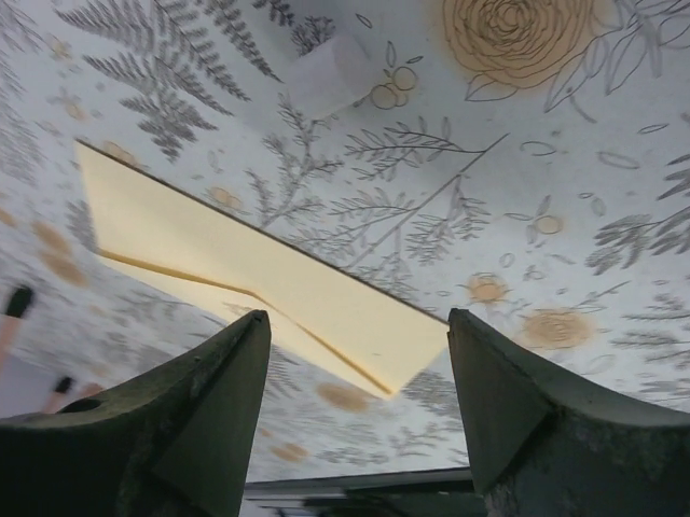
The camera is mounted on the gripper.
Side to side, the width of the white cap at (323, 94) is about 0.8 inches.
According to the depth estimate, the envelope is 10.6 inches from the camera.
